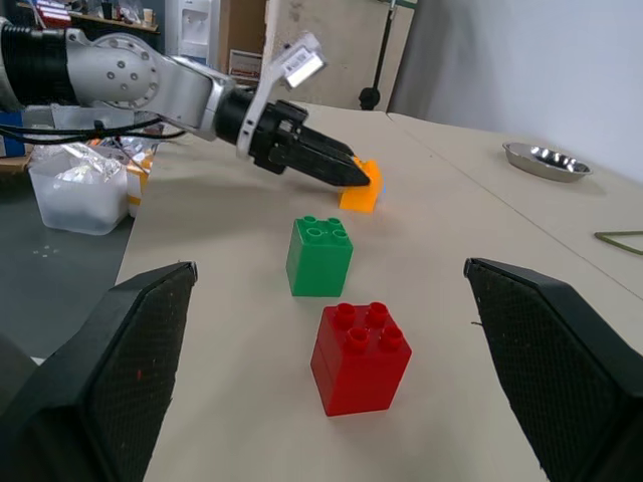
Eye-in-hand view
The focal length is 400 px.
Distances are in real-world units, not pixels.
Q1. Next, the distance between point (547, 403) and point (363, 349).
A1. 3.7 inches.

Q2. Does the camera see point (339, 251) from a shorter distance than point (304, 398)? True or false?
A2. False.

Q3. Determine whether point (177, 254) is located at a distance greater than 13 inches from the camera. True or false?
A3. False.

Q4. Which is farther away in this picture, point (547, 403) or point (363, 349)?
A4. Point (363, 349).

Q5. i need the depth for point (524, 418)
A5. 3.1 inches.

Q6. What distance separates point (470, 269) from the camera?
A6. 4.1 inches.

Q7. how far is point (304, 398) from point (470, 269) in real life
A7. 4.4 inches.

